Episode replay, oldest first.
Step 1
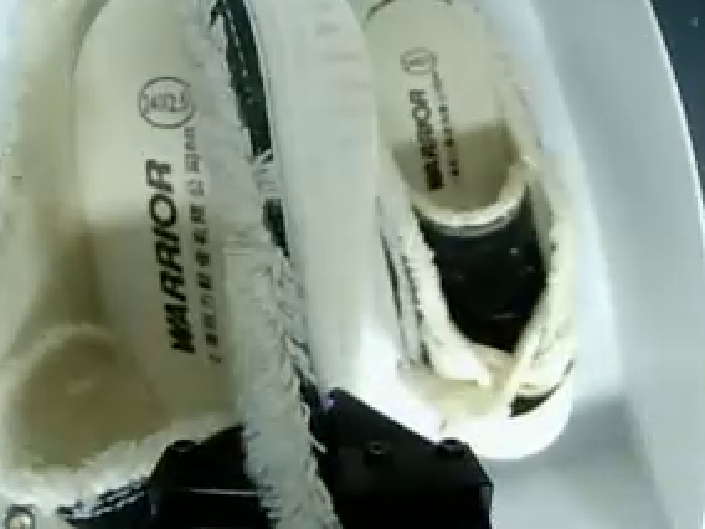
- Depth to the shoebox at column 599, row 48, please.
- Maybe 18.4 cm.
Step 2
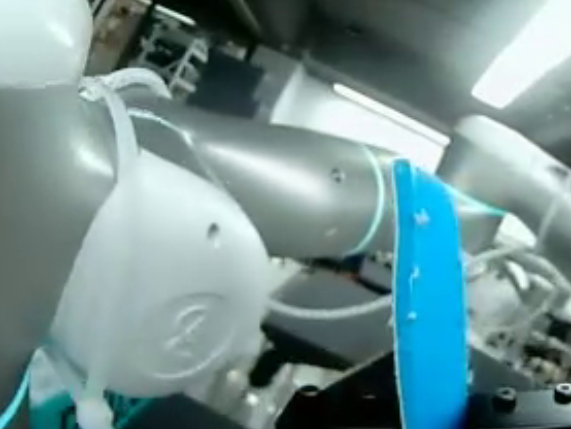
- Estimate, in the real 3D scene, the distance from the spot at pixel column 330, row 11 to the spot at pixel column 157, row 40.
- roughly 194.2 cm
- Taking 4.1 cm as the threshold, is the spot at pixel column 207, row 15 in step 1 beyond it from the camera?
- yes
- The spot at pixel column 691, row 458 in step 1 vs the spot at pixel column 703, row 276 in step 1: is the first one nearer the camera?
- no
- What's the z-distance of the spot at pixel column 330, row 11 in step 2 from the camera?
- Approximately 435.8 cm.
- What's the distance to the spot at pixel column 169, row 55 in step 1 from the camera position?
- That's 9.9 cm.
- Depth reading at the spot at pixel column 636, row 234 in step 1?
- Somewhere near 22.4 cm.
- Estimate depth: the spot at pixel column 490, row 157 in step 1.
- The camera is 25.1 cm from the spot at pixel column 490, row 157 in step 1.
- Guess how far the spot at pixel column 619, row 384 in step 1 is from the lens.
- Around 30.4 cm.
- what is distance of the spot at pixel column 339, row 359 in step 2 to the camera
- Around 134.9 cm.
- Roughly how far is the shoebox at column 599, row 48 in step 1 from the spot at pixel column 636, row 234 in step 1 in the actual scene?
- I get 9.0 cm.
